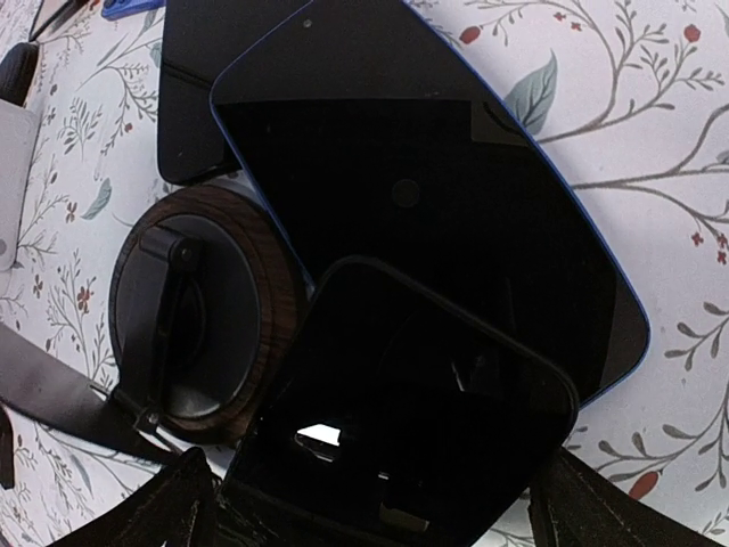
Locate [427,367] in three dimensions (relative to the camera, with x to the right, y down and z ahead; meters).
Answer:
(0.015, 0.023, 0.090)

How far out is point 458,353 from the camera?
89 mm

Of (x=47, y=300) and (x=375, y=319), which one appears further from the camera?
(x=47, y=300)

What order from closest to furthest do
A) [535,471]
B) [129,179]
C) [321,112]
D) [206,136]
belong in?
[535,471] → [321,112] → [206,136] → [129,179]

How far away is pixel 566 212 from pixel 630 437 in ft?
0.22

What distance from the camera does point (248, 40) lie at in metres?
0.12

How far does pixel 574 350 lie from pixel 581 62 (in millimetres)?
88

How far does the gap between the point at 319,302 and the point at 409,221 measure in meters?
0.03

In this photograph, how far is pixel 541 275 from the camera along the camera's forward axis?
0.09 m

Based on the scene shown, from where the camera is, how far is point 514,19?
0.344ft

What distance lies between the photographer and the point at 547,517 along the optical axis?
0.08 meters

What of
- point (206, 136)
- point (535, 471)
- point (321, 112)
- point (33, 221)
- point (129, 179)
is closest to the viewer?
point (535, 471)

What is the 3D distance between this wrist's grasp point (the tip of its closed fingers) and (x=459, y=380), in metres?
0.03

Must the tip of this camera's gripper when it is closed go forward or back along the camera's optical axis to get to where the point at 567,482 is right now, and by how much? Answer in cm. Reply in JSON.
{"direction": "back", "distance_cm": 2.1}

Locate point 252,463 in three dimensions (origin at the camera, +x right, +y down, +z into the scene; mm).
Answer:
(-31, 52, 93)

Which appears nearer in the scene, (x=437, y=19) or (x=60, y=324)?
(x=437, y=19)

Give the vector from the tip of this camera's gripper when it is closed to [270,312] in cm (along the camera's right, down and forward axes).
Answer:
(-2.9, -4.0, 1.7)

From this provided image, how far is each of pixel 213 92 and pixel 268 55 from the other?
23 mm

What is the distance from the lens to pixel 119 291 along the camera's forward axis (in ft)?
0.44

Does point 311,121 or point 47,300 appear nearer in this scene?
point 311,121

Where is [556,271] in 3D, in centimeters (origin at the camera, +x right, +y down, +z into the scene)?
(4.8, 0.0, 9.0)

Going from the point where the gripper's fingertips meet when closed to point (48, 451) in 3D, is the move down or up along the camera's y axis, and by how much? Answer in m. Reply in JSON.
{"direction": "down", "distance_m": 0.057}

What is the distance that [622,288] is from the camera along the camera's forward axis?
85 millimetres

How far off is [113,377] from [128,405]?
0.05m

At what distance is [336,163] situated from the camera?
104 millimetres

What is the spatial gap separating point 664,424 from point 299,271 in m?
0.12

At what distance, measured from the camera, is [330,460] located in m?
0.09
